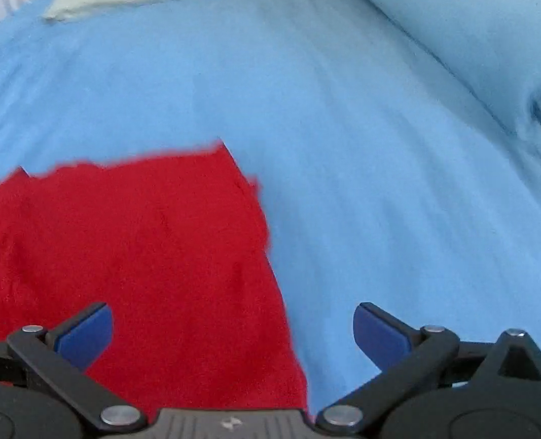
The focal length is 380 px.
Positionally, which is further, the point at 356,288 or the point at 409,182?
the point at 409,182

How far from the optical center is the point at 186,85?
0.51m

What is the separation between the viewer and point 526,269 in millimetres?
271

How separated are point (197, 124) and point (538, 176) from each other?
0.40 m

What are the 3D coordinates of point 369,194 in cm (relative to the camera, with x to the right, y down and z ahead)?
(9.2, -2.3, 34.2)

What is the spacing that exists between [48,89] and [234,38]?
34.9 centimetres

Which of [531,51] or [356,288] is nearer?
[356,288]

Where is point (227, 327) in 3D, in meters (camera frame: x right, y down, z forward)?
(-0.028, 0.072, 0.244)

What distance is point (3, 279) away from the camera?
268mm

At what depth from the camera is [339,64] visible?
541mm

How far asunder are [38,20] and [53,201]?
0.95m

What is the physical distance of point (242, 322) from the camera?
247 millimetres

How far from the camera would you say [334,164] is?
37.4cm

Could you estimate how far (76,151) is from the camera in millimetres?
409

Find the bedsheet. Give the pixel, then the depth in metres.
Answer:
[402,188], 0.346 metres

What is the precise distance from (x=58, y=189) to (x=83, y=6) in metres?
0.77

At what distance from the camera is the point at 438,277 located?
27.5cm

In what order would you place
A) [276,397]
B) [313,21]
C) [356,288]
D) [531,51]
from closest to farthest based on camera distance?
[276,397] → [356,288] → [531,51] → [313,21]
